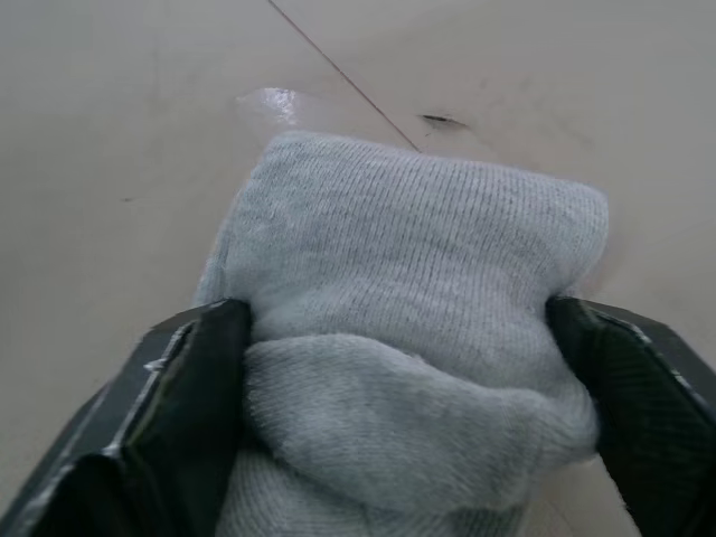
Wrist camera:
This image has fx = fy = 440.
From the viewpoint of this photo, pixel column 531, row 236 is 9.2 cm away.
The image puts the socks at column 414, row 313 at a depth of 8.0 cm.
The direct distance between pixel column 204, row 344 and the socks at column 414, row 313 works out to 3.7 cm.
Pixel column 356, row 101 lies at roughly 13.7 cm from the camera.
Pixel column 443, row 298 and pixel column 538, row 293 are 2.4 cm apart.
